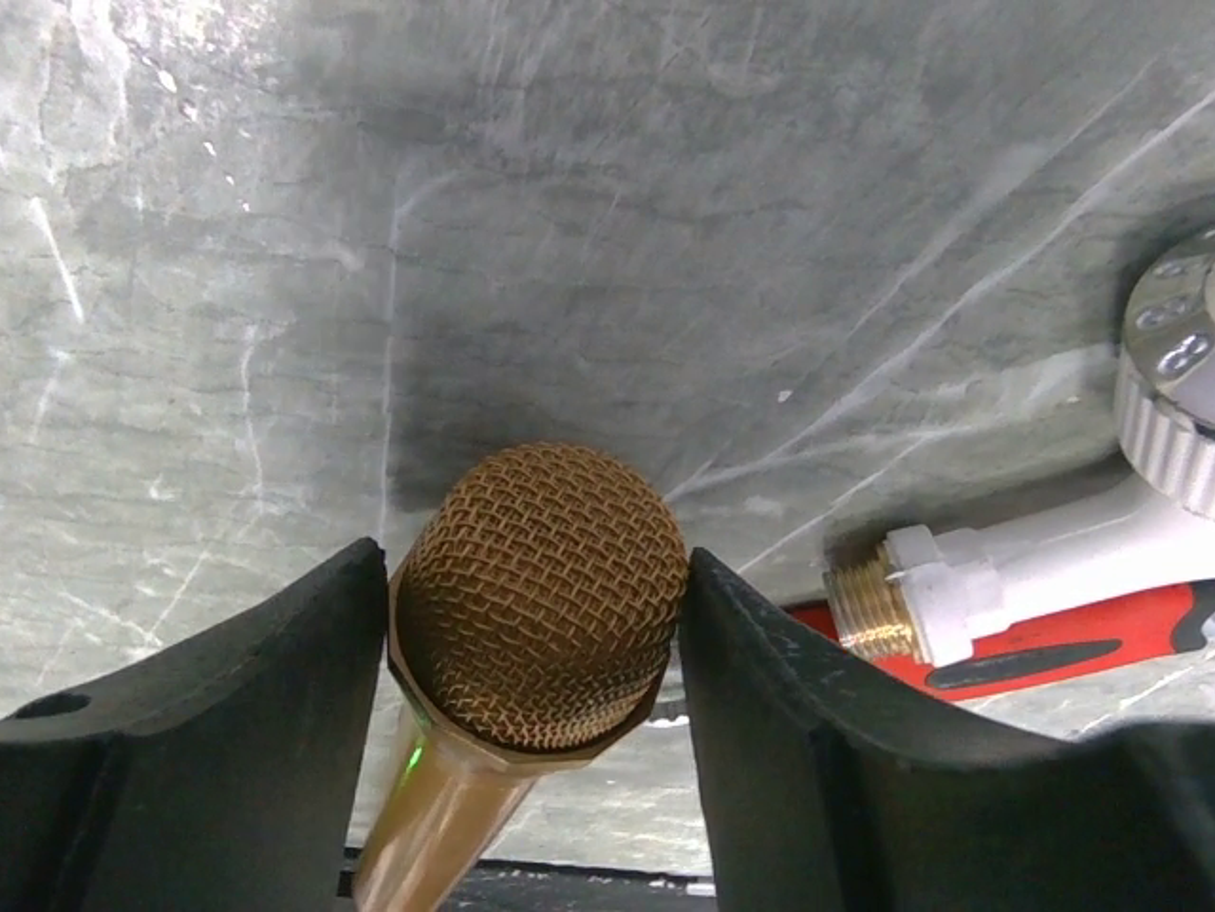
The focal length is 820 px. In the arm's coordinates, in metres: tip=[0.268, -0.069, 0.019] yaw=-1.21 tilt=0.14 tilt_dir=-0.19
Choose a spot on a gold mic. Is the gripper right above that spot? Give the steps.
Gold mic: at (538, 584)
Spot straight below the gripper: (533, 557)
Gap right in the picture ~ 0.000 m
Gap up in the picture ~ 0.018 m, after correcting for the viewing angle (in raw pixels, the point is below the landing spot)
Picture right, in the arm's axes = (cos(yaw), sin(yaw)) = (cos(-1.21), sin(-1.21)) = (0.353, -0.936)
Picture up, in the arm's axes = (-sin(yaw), cos(yaw)) = (0.936, 0.353)
Move = gap right * picture right + gap up * picture up = 0.000 * (0.353, -0.936) + 0.018 * (0.936, 0.353) = (0.017, 0.006) m
New position = tip + move = (0.268, -0.069) + (0.017, 0.006) = (0.285, -0.063) m
Distance to move = sqrt(0.017**2 + 0.006**2) = 0.018 m
Lined up (within 0.02 m)? 0.018 < 0.02, so yes
